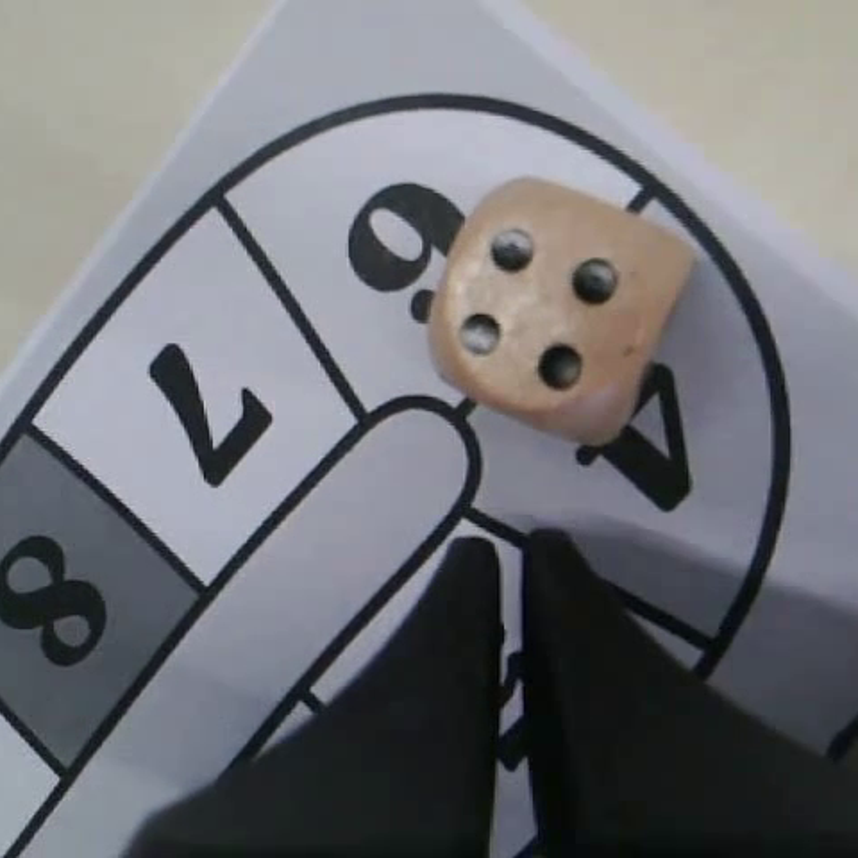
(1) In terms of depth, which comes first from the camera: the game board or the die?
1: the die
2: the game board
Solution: 1
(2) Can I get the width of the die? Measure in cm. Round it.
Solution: 3 centimeters
